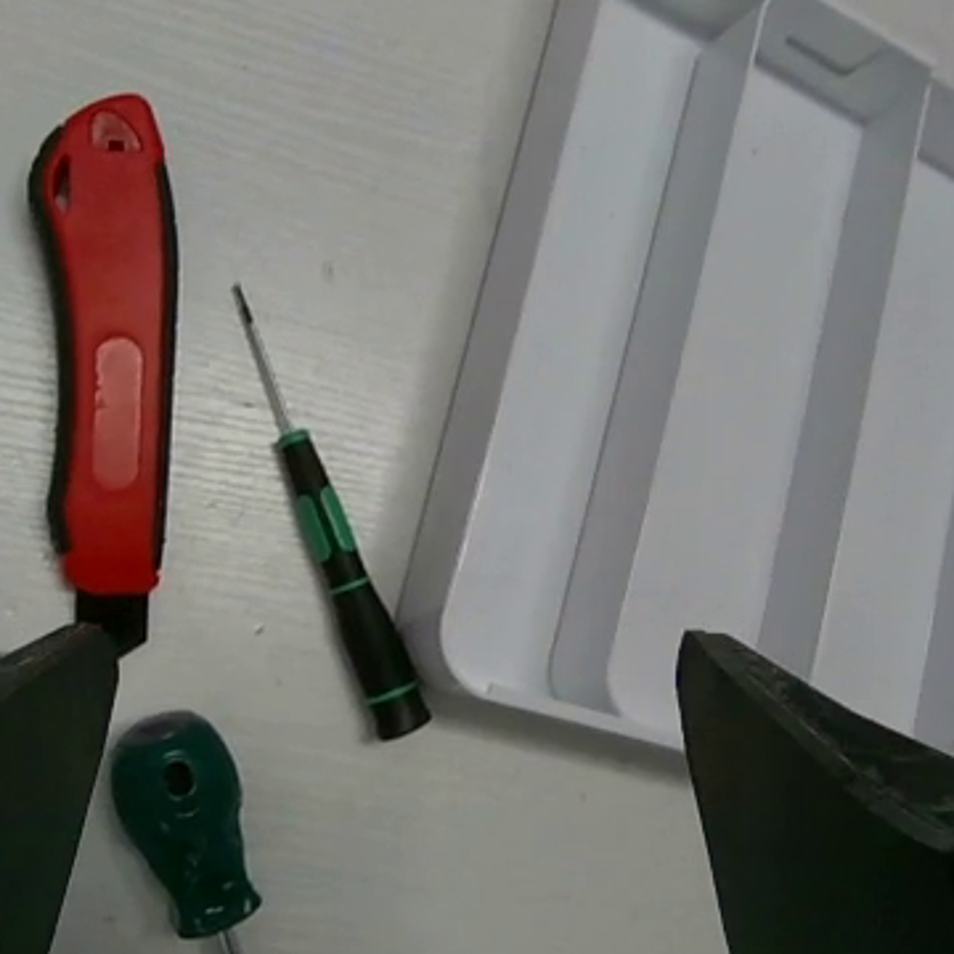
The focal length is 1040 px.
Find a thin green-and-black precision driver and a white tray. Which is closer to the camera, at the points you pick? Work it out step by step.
Thin green-and-black precision driver: at (369, 632), depth ≈ 31.5 cm
White tray: at (838, 382), depth ≈ 39.4 cm
Comparison: 31.5 < 39.4
Answer: thin green-and-black precision driver
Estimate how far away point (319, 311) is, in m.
0.33
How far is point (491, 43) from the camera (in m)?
0.36
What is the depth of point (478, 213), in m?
0.35
